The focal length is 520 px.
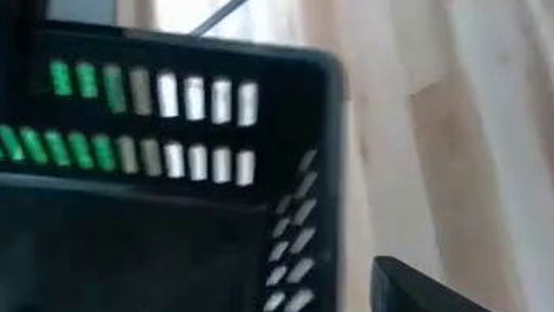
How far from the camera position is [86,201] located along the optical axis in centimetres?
18.7

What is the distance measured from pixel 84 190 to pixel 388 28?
27.0 centimetres

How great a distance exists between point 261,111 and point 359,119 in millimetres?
242

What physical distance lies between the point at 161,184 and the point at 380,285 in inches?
4.30

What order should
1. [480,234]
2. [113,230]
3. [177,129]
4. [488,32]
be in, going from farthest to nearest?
[488,32] → [480,234] → [113,230] → [177,129]

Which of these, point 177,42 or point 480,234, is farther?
point 480,234

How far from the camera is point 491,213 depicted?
0.299 m

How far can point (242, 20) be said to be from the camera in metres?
0.519

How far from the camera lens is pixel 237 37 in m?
0.518

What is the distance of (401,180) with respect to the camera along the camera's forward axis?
0.347m

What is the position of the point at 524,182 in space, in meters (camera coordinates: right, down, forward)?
(0.137, 0.015, 0.291)

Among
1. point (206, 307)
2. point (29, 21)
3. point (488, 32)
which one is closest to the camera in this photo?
point (206, 307)

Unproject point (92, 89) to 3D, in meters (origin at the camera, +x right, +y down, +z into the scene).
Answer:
(-0.053, -0.019, 0.151)

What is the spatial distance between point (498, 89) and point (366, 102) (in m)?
0.097

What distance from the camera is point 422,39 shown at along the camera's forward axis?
36.2 centimetres

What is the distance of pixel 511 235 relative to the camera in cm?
28.9

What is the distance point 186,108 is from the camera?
15.4cm

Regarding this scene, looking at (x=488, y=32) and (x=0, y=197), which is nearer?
(x=0, y=197)

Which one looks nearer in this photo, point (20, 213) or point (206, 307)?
point (206, 307)

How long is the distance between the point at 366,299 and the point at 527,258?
10.8 centimetres

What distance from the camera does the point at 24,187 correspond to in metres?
0.187

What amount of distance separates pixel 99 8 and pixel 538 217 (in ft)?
0.964

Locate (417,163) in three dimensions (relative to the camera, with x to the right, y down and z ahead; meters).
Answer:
(0.091, 0.005, 0.341)
